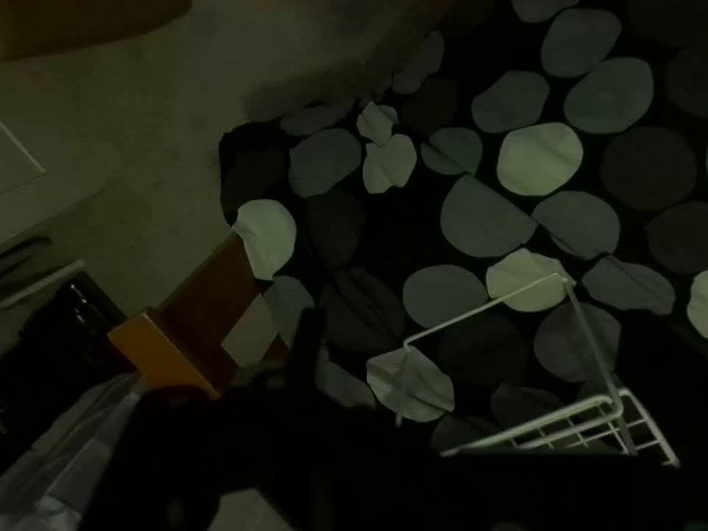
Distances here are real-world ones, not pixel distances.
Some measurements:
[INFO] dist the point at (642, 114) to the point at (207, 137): 1.15 m
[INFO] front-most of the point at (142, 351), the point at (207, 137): The point at (142, 351)
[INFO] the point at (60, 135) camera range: 1.51 m
